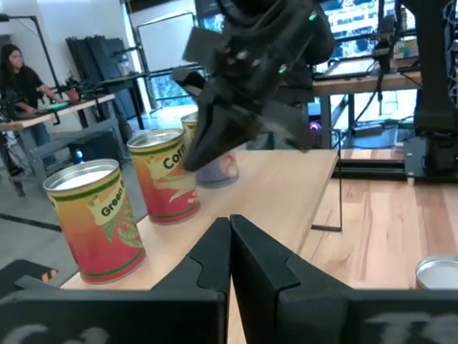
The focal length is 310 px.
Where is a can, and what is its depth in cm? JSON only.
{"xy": [86, 190], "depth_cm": 25.5}
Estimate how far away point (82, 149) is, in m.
3.237
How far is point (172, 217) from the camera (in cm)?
35.8
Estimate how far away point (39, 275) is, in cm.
201.7
